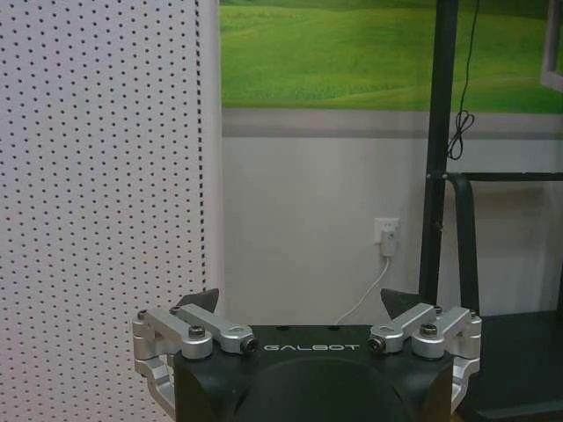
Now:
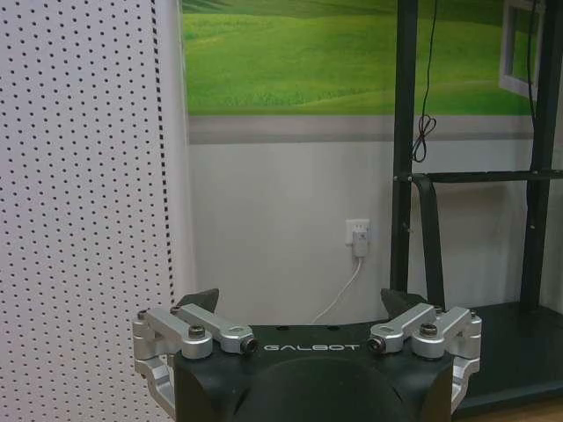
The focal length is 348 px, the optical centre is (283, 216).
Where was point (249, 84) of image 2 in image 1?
[280, 78]
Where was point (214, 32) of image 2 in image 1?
[247, 25]
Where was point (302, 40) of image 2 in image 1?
[335, 34]
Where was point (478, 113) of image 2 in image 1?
[516, 112]
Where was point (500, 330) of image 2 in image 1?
[536, 339]
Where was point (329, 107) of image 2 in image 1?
[361, 102]
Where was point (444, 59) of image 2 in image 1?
[483, 54]
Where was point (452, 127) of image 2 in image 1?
[489, 125]
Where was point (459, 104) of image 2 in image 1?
[497, 101]
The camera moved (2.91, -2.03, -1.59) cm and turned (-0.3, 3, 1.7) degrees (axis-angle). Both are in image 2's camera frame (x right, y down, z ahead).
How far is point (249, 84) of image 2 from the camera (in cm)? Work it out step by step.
In image 1: (280, 78)
Lens distortion: small
Corrected for the turn = (280, 78) rotated by (0.3, -3, -1.7) degrees = (258, 76)
Parallax in x = 258 - 249 = 9 px, too small to triangulate
Depth ≈ 103.1 cm
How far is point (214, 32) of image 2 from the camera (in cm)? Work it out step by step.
In image 1: (247, 25)
Lens distortion: small
Corrected for the turn = (247, 25) rotated by (0.3, -3, -1.7) degrees = (223, 23)
Parallax in x = 223 - 214 = 9 px, too small to triangulate
Depth ≈ 99.1 cm
